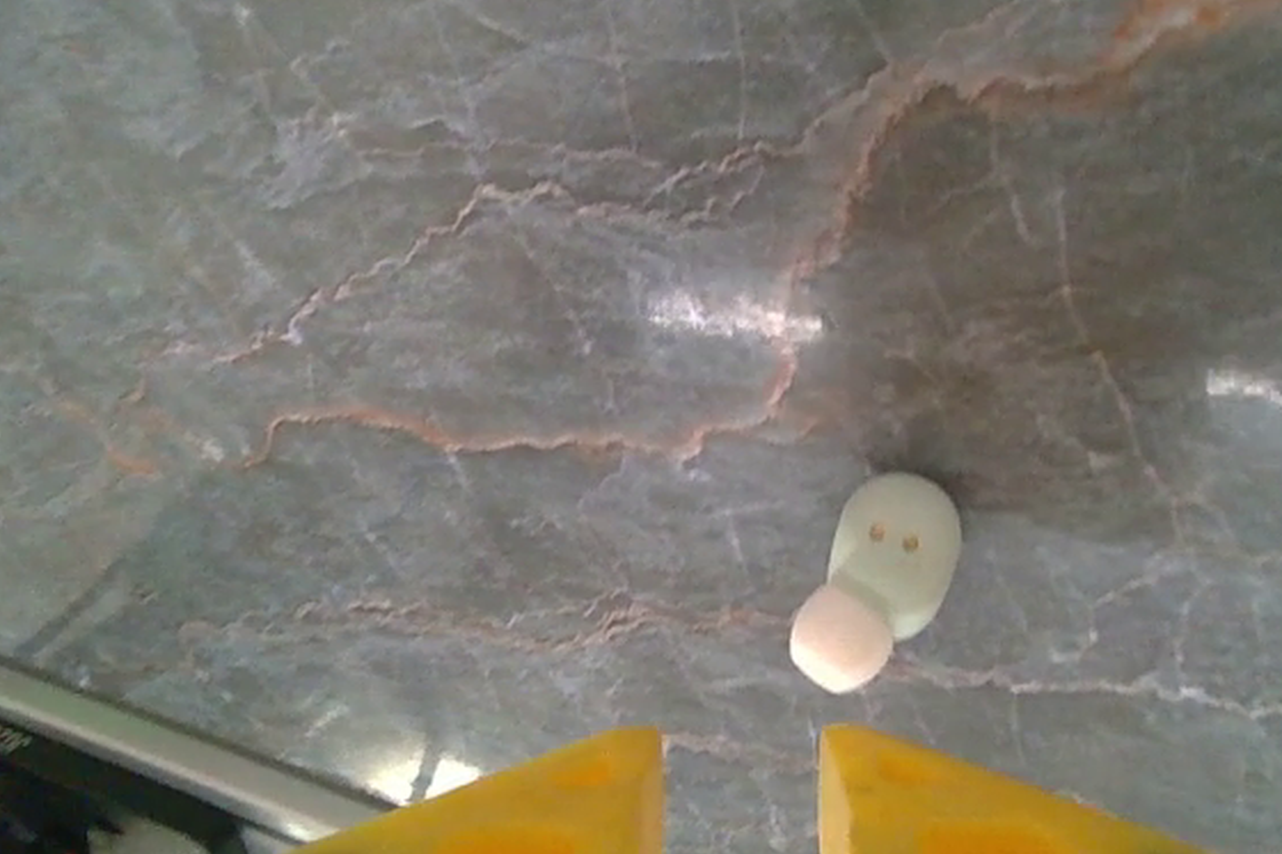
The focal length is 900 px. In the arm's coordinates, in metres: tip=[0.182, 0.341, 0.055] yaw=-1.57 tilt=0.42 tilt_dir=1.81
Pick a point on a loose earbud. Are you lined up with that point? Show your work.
Loose earbud: at (880, 571)
Where the gripper would land: (800, 654)
Offset right in the image ≈ 0.007 m
Offset up in the image ≈ 0.010 m
Image right, in the arm's axes = (cos(yaw), sin(yaw)) = (cos(-1.57), sin(-1.57)) = (0.001, -1.000)
Image up, in the arm's axes = (-sin(yaw), cos(yaw)) = (1.000, 0.001)
Move = offset right · image right + offset up · image up = 0.007 · (0.001, -1.000) + 0.010 · (1.000, 0.001) = (0.010, -0.007) m
Goal = tip + move = (0.182, 0.341) + (0.010, -0.007) = (0.192, 0.334) m
Length of the move = √(0.010² + (-0.007)²) = 0.012 m
Lined up (within 0.02 m)? 0.012 < 0.02, so yes
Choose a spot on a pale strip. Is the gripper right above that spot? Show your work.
Pale strip: at (136, 724)
Where the gripper would land: (800, 654)
Offset right in the image ≈ -0.196 m
Offset up in the image ≈ -0.118 m
Image right, in the arm's axes = (cos(yaw), sin(yaw)) = (cos(-1.57), sin(-1.57)) = (0.001, -1.000)
Image up, in the arm's axes = (-sin(yaw), cos(yaw)) = (1.000, 0.001)
Move = offset right · image right + offset up · image up = -0.196 · (0.001, -1.000) + (-0.118) · (1.000, 0.001) = (-0.118, 0.196) m
Goal = tip + move = (0.182, 0.341) + (-0.118, 0.196) = (0.064, 0.537) m
Length of the move = √((-0.118)² + 0.196²) = 0.229 m
Lined up (within 0.02 m)? 0.229 ≥ 0.02, so no
